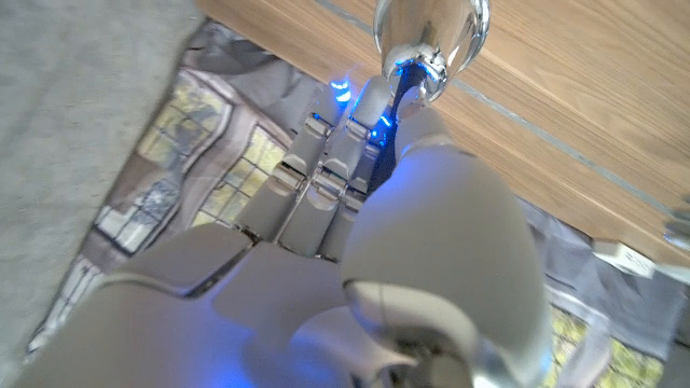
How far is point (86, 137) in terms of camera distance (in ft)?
1.54

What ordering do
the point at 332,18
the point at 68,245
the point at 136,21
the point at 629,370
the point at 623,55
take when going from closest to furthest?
1. the point at 623,55
2. the point at 332,18
3. the point at 136,21
4. the point at 68,245
5. the point at 629,370

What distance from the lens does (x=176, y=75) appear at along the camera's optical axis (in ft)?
1.91

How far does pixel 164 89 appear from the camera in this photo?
0.59 m

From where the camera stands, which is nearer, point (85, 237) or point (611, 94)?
point (611, 94)

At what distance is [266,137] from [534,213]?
32.25 inches

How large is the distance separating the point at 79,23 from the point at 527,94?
0.72 m

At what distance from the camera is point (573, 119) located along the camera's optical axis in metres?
0.38

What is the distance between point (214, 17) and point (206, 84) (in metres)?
0.16

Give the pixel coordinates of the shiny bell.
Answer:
[432,31]

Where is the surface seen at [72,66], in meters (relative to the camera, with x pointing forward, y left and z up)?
(0.401, 0.463, 0.210)

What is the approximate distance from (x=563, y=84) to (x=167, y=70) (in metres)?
0.80

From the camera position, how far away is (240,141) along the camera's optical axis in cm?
58.7

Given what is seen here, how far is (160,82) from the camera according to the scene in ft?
1.90

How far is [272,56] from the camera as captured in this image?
63.3 centimetres

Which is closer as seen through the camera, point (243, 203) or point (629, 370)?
point (243, 203)

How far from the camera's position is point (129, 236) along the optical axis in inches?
21.13

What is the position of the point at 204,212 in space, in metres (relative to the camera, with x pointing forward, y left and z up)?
(0.522, 0.316, -0.021)
